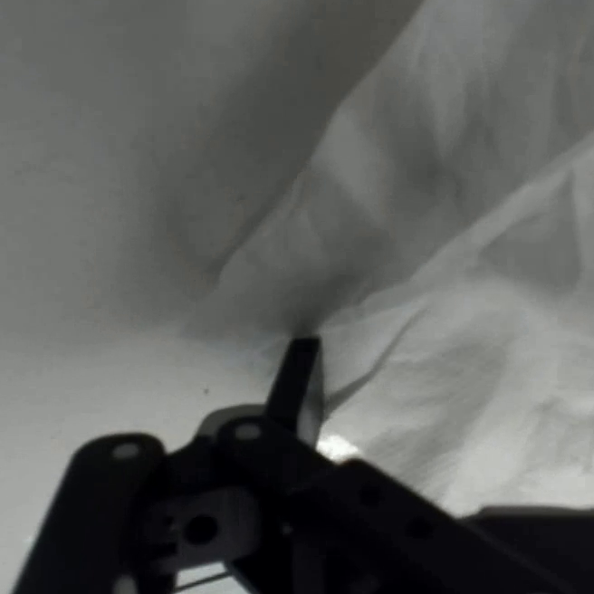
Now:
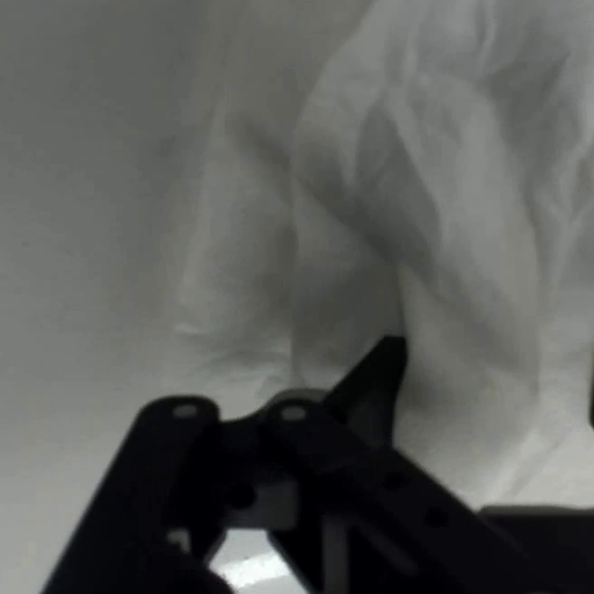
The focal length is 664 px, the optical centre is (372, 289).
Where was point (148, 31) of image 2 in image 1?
out of view
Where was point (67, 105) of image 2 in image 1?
out of view
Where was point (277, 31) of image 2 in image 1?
out of view
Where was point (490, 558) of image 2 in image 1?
on the gripper
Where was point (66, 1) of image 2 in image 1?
out of view
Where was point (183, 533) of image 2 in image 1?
on the gripper
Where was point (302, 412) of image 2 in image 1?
on the gripper
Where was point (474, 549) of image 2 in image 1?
on the gripper
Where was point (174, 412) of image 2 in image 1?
on the gripper
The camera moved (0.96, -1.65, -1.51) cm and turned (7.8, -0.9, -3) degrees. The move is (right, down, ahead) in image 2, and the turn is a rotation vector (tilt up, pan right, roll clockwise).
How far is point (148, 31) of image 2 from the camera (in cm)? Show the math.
Match in image 1: out of view, so can't triangulate
Depth by eye ≈ 14.9 cm
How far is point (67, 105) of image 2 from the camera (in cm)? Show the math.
Match in image 1: out of view, so can't triangulate
Depth by eye ≈ 15.3 cm
